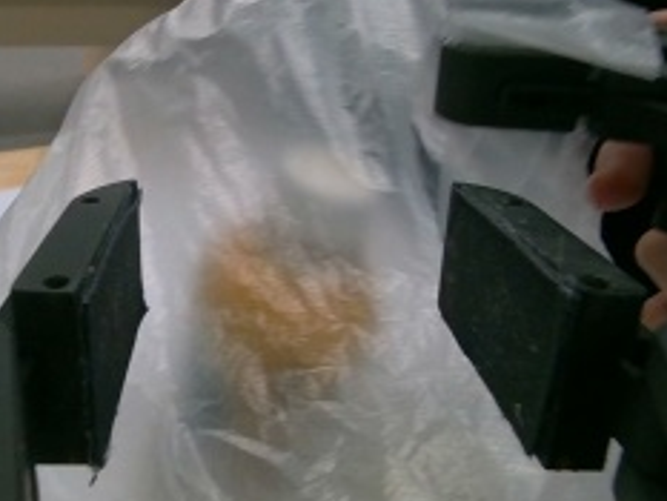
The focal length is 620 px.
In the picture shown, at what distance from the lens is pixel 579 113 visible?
19.4 centimetres

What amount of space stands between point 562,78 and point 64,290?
16.4cm

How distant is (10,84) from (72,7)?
572mm

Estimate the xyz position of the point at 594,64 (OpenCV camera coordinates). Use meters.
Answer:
(0.071, -0.052, 0.183)

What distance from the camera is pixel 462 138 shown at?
0.673 feet

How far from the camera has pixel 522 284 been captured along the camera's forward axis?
0.089 meters

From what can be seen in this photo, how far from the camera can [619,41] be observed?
0.178 m

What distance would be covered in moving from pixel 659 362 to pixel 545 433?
0.060 ft

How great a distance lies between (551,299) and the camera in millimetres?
82

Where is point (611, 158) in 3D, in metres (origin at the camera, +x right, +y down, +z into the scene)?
(0.083, -0.028, 0.202)

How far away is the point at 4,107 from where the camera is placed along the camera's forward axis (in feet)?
5.904

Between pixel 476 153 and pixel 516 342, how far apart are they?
0.126m

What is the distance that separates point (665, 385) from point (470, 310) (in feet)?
0.119

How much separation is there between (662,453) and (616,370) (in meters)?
0.011

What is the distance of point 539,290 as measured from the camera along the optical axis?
0.085 meters

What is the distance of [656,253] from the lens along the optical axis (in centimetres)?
21.9

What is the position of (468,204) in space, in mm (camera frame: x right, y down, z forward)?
(21, -7, 104)

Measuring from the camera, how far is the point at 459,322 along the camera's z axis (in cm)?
11.3
